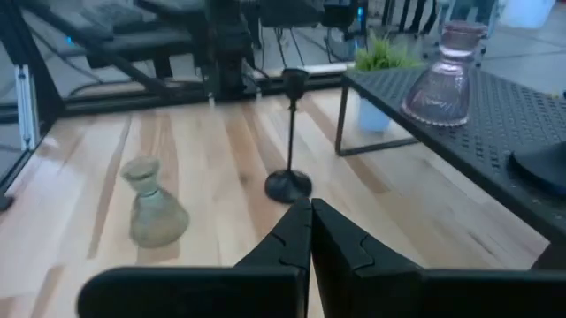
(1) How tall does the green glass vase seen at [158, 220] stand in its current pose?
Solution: The green glass vase seen at [158, 220] rises 91 millimeters from the table.
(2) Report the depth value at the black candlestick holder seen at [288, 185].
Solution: From the viewpoint of this photo, the black candlestick holder seen at [288, 185] is 399 millimeters away.
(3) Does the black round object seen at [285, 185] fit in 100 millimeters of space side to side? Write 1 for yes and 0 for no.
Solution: 1
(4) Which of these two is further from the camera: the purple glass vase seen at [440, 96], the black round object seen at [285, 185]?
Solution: Of the pair the purple glass vase seen at [440, 96] and the black round object seen at [285, 185], the one farther out is the black round object.
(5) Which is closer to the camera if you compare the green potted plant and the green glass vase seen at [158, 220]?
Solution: Weighing the green potted plant against the green glass vase seen at [158, 220] for camera distance, the nearer is the green glass vase.
